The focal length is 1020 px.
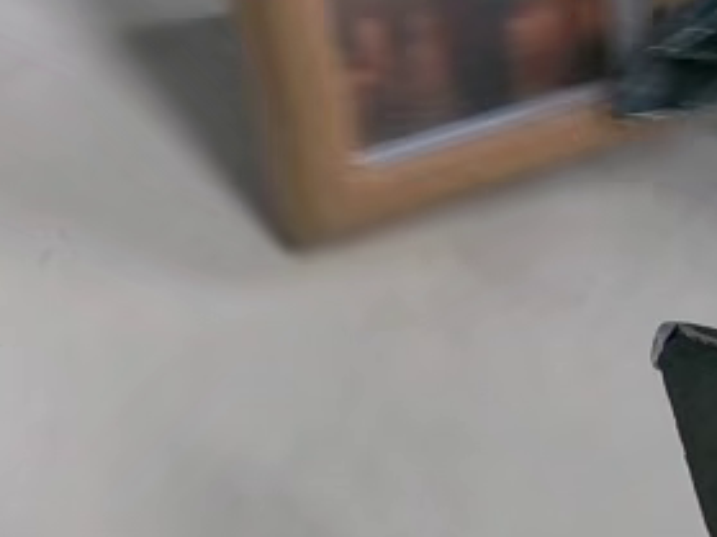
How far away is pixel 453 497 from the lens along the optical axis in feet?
0.668

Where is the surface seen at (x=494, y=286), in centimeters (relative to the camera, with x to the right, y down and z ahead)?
(3.2, 0.5, 24.9)

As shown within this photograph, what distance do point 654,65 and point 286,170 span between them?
0.320 ft

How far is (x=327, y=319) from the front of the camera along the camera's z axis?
0.232 meters

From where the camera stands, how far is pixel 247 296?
0.763 feet

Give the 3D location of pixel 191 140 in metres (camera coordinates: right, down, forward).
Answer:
(-0.045, -0.034, 0.268)

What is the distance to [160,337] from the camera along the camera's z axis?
0.718 ft

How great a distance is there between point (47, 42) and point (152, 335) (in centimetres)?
11.6

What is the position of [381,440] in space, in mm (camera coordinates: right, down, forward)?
(4, 36, 211)

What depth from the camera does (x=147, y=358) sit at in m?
0.214

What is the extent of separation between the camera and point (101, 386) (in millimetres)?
206

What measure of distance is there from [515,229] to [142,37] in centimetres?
12.3

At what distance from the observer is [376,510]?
198 millimetres

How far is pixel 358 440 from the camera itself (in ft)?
0.689

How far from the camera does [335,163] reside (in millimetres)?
237

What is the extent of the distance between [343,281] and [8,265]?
0.078m

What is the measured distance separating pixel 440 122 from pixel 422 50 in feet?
0.059
